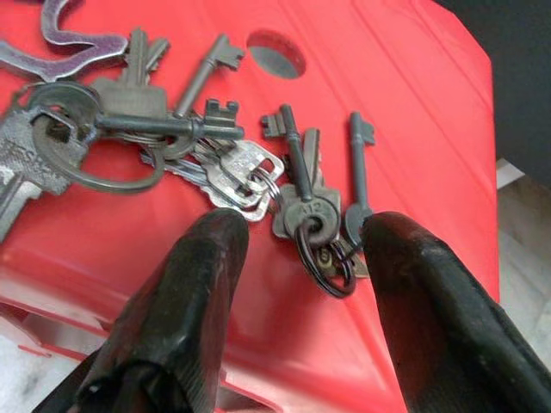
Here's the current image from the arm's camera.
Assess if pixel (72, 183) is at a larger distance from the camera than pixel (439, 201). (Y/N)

N.

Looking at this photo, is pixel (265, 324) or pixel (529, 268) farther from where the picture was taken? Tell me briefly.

Pixel (529, 268).

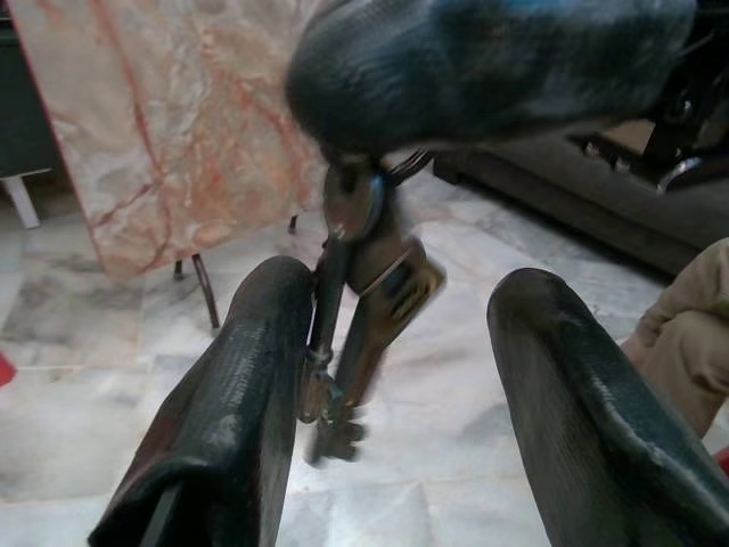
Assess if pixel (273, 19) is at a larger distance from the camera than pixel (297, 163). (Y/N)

N.

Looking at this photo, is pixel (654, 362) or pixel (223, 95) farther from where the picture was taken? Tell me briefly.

Pixel (223, 95).

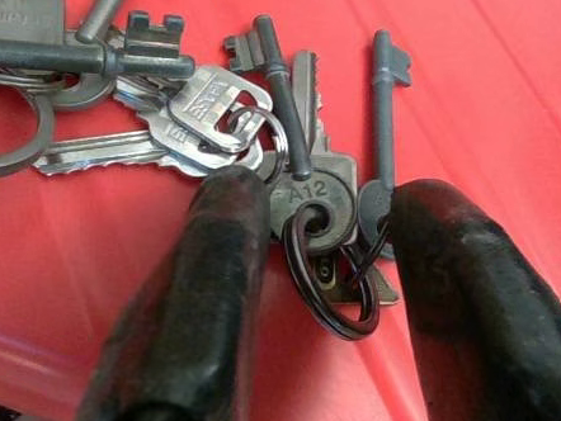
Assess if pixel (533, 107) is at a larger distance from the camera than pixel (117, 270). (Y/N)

Y.

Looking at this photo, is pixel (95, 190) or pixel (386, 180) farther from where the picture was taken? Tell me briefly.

Pixel (386, 180).

